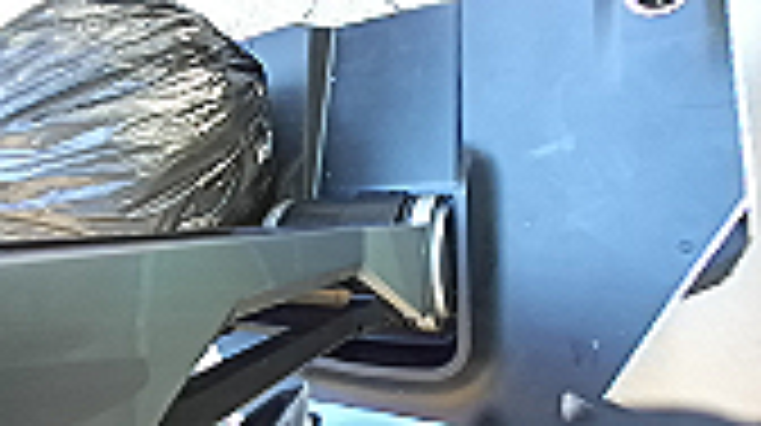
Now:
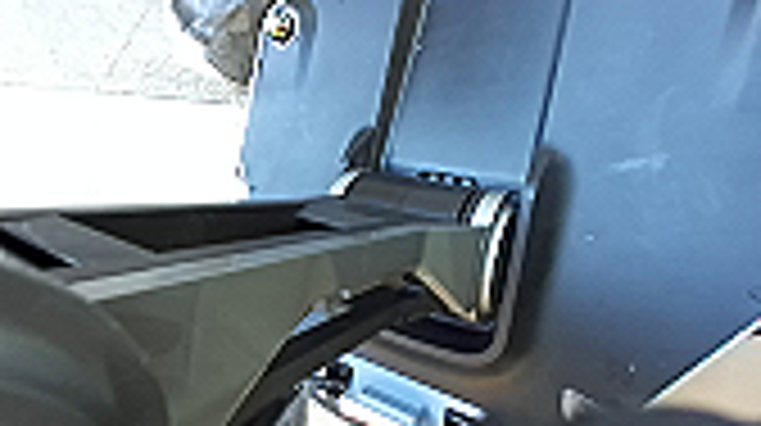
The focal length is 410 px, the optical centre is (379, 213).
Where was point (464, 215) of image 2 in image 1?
[401, 219]
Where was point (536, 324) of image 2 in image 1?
[494, 321]
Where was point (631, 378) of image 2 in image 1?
[596, 355]
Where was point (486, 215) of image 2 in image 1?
[423, 214]
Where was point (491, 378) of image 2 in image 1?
[459, 389]
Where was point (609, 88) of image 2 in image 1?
[511, 86]
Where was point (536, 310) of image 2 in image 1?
[491, 307]
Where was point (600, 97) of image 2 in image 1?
[505, 95]
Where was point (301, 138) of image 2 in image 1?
hidden
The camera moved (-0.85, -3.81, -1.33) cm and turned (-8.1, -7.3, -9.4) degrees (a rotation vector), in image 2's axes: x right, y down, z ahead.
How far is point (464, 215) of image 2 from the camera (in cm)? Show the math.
In image 1: (401, 219)
Lens distortion: small
Corrected for the turn = (401, 219) rotated by (8.1, 7.3, 9.4) degrees = (458, 169)
Shift in y = 169 − 215 = -46 px
Pixels from centre = 169 − 213 = -44 px
Depth = (focal length × move down − pixels from centre × move ahead) ÷ shift = (410 × (-3.81) − (-44) × (-1.33)) ÷ (-46) = (-1562.1 − 58.52) ÷ (-46) = -1620.62 ÷ (-46) = 35.2 cm
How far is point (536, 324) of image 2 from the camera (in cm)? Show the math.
In image 1: (494, 321)
Lens distortion: small
Corrected for the turn = (494, 321) rotated by (8.1, 7.3, 9.4) degrees = (533, 286)
Shift in y = 286 − 324 = -38 px
Pixels from centre = 286 − 213 = 73 px
Depth = (focal length × move down − pixels from centre × move ahead) ÷ shift = (410 × (-3.81) − 73 × (-1.33)) ÷ (-38) = (-1562.1 − (-97.09)) ÷ (-38) = -1465.01 ÷ (-38) = 38.6 cm
